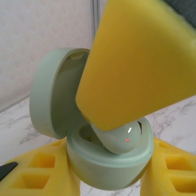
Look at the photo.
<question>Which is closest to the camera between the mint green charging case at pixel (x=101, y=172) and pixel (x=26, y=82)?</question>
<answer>the mint green charging case at pixel (x=101, y=172)</answer>
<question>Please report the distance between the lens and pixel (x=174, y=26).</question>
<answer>3.2 centimeters</answer>
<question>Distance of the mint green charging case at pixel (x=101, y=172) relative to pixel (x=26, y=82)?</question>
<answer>65.5 centimeters</answer>
